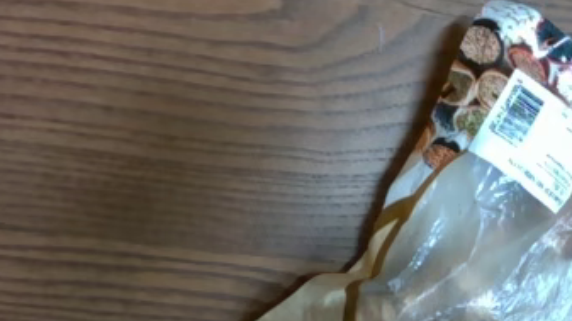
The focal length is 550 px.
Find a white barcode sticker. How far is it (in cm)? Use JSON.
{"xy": [537, 140], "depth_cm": 22.1}
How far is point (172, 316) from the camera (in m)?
0.258
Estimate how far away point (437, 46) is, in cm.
26.1
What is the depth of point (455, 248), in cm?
22.0
